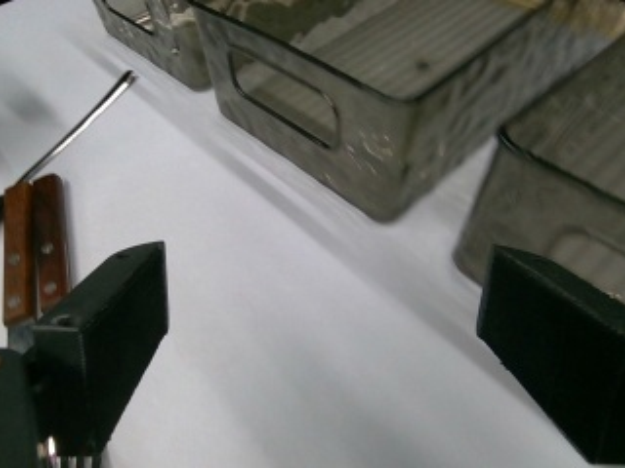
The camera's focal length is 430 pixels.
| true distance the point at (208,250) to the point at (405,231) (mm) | 102 |
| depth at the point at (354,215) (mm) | 228 |
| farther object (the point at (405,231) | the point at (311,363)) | point at (405,231) |
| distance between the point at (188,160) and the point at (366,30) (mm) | 183 |
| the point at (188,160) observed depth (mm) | 262 |
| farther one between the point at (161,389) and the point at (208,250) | point at (208,250) |
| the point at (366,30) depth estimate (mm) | 339 |
